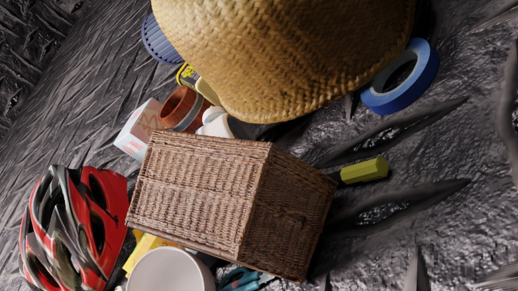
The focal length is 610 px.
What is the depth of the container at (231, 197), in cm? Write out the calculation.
Endpoints: (140, 167), (323, 228)
Actual span ≈ 20.2 cm
Span in the image = √((323 - 140)² + (228 - 167)²) = 193 px
Distance from the camera = focal length × actual span / span in the image = 610 × 20.2 / 193 = 63.8 cm
